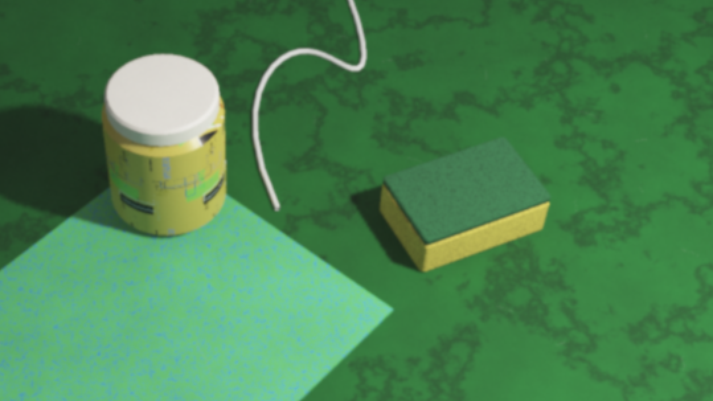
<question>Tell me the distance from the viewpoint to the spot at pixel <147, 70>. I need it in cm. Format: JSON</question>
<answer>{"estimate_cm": 89.2}</answer>
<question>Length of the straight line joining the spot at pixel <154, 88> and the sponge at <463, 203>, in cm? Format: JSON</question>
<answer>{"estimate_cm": 23.3}</answer>
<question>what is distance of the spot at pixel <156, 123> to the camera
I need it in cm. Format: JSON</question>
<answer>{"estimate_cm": 86.0}</answer>
